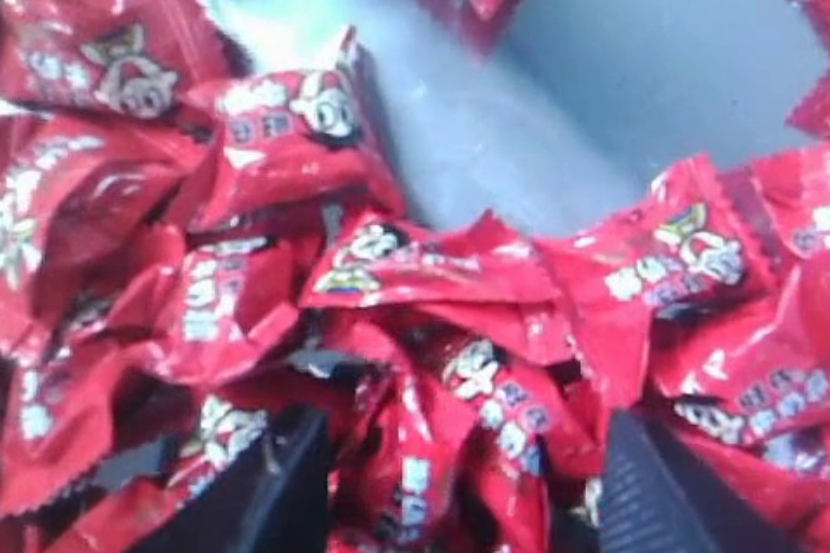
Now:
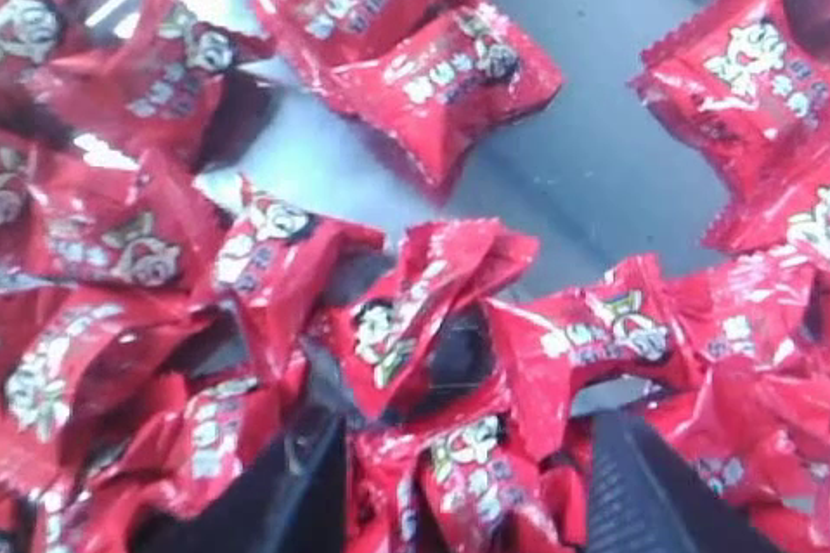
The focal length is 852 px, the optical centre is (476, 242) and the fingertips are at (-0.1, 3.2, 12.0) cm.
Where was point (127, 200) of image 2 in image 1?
[113, 9]
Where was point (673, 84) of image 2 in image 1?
out of view
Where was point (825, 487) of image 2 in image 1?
out of view
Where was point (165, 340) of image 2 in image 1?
[156, 181]
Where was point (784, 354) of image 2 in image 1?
out of view
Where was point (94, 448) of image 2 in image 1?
[78, 300]
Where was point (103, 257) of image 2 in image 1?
[83, 75]
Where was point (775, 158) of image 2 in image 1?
out of view
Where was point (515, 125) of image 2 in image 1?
out of view
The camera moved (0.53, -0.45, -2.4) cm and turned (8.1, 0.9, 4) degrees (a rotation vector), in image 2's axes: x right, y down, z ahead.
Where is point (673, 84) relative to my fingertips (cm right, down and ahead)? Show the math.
Match in image 1: out of view, so can't triangulate
Depth by eye ≈ 16.8 cm
Right of the camera = (x − centre x) × depth ÷ focal length = (673 − 476) × 16.8 ÷ 852 = 3.9 cm
Down from the camera = (y − centre y) × depth ÷ focal length = (84 − 242) × 16.8 ÷ 852 = -3.1 cm
From the fingertips = (right, down, depth) − fingertips = (3.9, -3.1, 16.8) − (-0.1, 3.2, 12.0) = (4.0, -6.3, 4.8) cm
Between the fingers? no
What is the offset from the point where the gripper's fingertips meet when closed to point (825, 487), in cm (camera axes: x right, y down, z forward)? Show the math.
Match in image 1: out of view, so can't triangulate
Depth by eye ≈ 14.5 cm
Right of the camera = (x − centre x) × depth ÷ focal length = (825 − 476) × 14.5 ÷ 852 = 5.9 cm
Down from the camera = (y − centre y) × depth ÷ focal length = (487 − 242) × 14.5 ÷ 852 = 4.2 cm
From the fingertips = (right, down, depth) − fingertips = (5.9, 4.2, 14.5) − (-0.1, 3.2, 12.0) = (6.0, 1.0, 2.5) cm
Between the fingers? no
